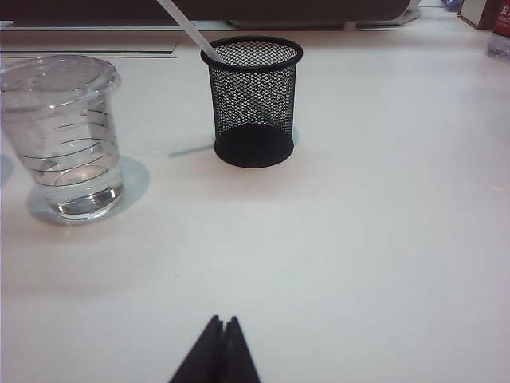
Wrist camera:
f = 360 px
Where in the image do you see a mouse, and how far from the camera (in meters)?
I don't see any mouse in this image.
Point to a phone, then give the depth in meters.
This photo doesn't show any phone.
